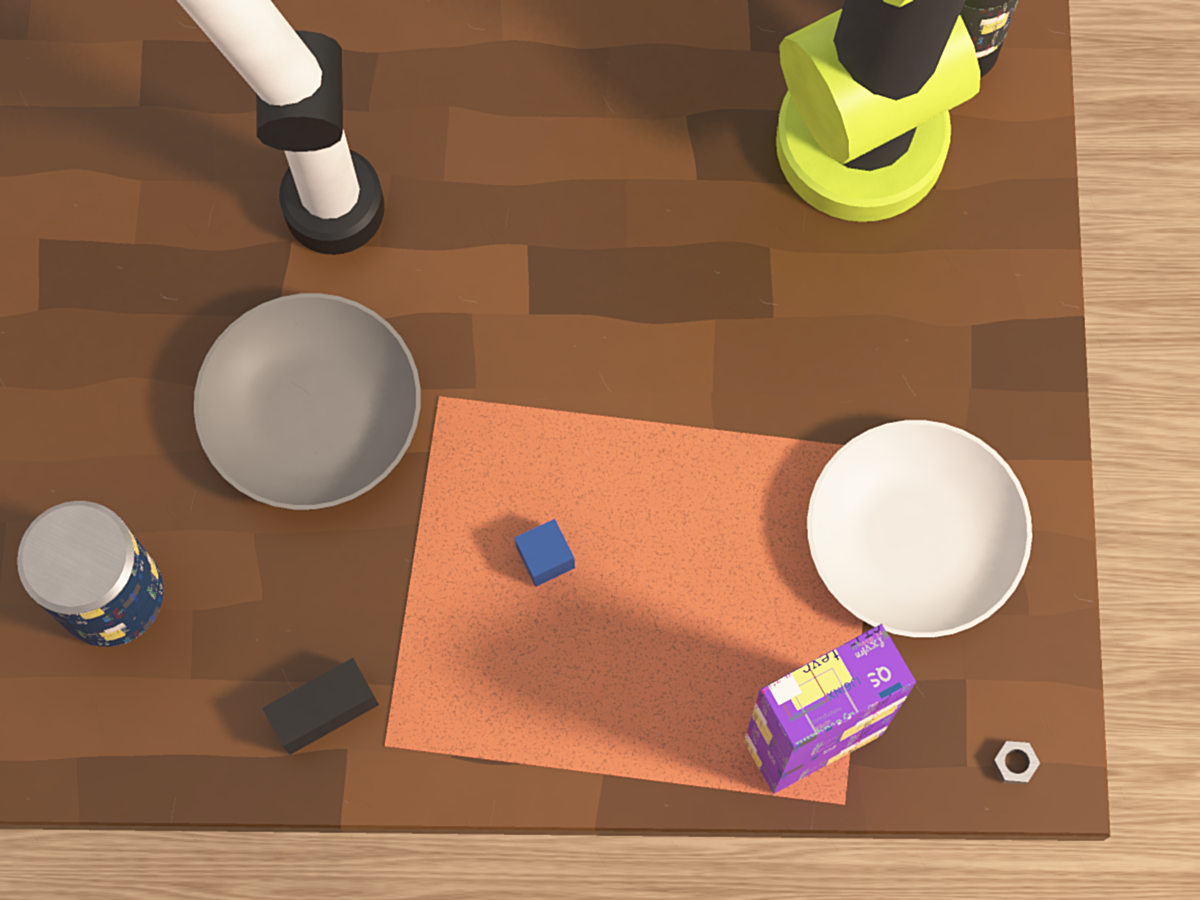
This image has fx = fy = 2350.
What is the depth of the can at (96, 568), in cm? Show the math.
Real size ≈ 7.1 cm
Edge pixels: (50, 614), (132, 533)
Size in the image = √((132 − 50)² + (614 − 533)²) = 115 px
Depth = focal length × real size / size in the image = 2350 × 7.1 / 115 = 145.1 cm
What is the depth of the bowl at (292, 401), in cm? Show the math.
Real size ≈ 15.3 cm
Edge pixels: (194, 401), (419, 401)
Size in the image = 419 − 194 = 225 px
Depth = focal length × real size / size in the image = 2350 × 15.3 / 225 = 159.8 cm
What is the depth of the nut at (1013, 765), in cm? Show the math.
Real size ≈ 3.1 cm
Edge pixels: (1002, 782), (1028, 743)
Size in the image = √((1028 − 1002)² + (782 − 743)²) = 47 px
Depth = focal length × real size / size in the image = 2350 × 3.1 / 47 = 155.0 cm
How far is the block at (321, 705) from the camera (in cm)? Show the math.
Real size ≈ 6.7 cm
Edge pixels: (275, 731), (365, 681)
Size in the image = √((365 − 275)² + (731 − 681)²) = 103 px
Depth = focal length × real size / size in the image = 2350 × 6.7 / 103 = 152.9 cm
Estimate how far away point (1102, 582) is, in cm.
246.1
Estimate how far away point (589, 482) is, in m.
1.609
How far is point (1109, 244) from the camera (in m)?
2.569
